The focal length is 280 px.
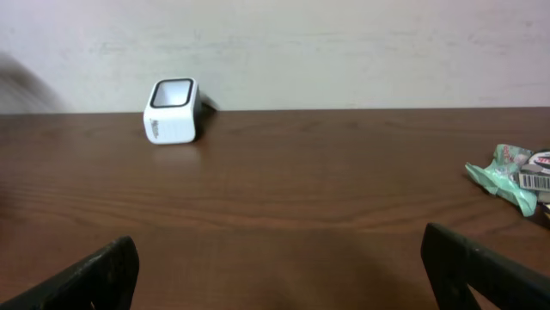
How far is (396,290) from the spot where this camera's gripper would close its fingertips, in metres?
0.213

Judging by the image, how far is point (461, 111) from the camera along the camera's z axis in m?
0.574

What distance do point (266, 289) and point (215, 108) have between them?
454 mm

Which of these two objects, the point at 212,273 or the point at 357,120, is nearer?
the point at 212,273

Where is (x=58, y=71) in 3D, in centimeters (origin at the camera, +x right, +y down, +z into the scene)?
(-47.6, -18.4, 61.5)

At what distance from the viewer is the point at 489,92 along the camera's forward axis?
0.568 m

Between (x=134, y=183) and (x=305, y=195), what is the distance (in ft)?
0.826

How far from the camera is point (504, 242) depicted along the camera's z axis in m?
0.291

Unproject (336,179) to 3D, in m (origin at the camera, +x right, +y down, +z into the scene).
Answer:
(0.091, 0.037, 0.399)

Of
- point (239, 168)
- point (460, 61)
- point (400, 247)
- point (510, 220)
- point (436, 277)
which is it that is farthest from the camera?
point (460, 61)

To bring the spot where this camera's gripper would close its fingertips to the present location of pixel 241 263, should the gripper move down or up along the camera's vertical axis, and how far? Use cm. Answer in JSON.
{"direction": "down", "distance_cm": 7.8}

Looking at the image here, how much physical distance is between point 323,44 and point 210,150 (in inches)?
11.80

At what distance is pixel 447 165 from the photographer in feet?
1.354

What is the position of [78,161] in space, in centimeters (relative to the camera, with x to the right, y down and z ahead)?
(-33.3, 1.3, 47.5)

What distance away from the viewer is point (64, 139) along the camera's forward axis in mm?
546

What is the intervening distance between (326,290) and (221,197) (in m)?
0.183

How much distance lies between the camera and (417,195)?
360mm

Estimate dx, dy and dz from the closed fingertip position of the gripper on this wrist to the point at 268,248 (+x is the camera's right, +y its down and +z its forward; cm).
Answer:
(-0.4, 6.7, 20.6)

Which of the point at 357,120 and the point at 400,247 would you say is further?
the point at 357,120

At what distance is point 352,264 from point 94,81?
64.8cm

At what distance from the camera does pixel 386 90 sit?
581mm

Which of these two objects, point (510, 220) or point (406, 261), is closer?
point (406, 261)

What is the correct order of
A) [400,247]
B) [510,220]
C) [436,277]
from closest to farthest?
[436,277] → [400,247] → [510,220]

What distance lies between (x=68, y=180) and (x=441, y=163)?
0.573 metres

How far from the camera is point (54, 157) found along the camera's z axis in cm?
49.1

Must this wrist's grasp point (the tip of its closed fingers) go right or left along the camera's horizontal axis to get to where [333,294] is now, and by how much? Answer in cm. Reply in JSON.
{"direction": "right", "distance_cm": 5.6}

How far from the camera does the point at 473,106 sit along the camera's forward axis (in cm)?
58.5
